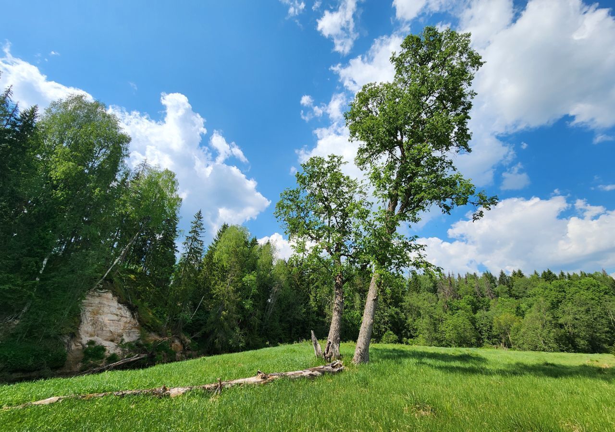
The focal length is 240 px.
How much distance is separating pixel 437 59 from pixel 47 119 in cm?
4095

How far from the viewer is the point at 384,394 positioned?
674cm

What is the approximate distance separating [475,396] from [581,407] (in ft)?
6.79

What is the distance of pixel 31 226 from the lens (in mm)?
23766

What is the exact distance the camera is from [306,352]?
1767 centimetres

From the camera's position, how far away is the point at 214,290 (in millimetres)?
40844

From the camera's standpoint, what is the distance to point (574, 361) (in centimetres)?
1855

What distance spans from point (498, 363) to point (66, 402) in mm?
19684

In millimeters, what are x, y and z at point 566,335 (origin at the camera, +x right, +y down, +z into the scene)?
(65375, 30113, 60750)

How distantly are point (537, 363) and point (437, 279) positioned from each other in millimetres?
11347

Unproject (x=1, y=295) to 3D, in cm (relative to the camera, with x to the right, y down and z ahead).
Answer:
(-2615, 679, 2056)

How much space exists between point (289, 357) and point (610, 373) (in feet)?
52.2

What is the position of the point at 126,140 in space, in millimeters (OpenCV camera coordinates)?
(-24501, -10250, 32625)

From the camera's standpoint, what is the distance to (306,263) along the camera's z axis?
14.8 metres

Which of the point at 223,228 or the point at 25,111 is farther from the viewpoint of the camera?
the point at 223,228

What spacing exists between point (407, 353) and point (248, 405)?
15911 millimetres

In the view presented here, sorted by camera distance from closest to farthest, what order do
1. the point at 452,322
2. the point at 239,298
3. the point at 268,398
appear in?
the point at 268,398 < the point at 239,298 < the point at 452,322

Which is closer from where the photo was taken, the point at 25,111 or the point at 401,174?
the point at 401,174

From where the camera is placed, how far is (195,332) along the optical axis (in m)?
43.4

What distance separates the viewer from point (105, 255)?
1031 inches

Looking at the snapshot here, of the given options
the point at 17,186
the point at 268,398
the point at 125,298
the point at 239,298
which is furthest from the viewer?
the point at 239,298

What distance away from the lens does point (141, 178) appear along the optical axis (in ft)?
123

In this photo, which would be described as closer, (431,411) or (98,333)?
(431,411)
